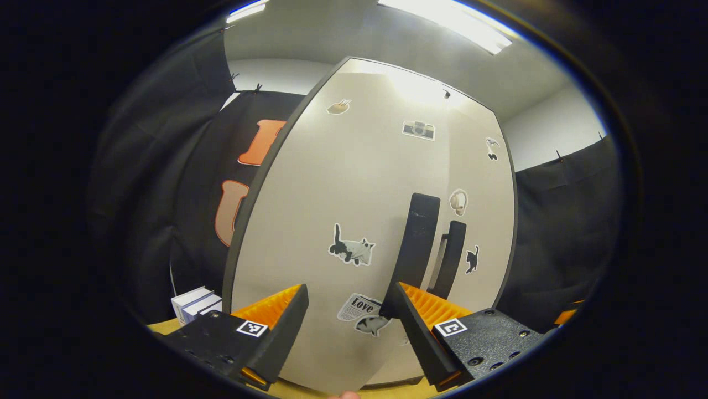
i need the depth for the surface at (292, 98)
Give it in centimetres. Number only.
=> 80.5
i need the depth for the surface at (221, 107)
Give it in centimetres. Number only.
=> 65.6
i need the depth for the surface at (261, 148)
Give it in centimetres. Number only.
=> 71.6
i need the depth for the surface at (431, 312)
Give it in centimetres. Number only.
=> 9.0
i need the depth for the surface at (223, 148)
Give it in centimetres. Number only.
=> 64.8
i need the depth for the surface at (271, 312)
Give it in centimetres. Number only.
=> 8.8
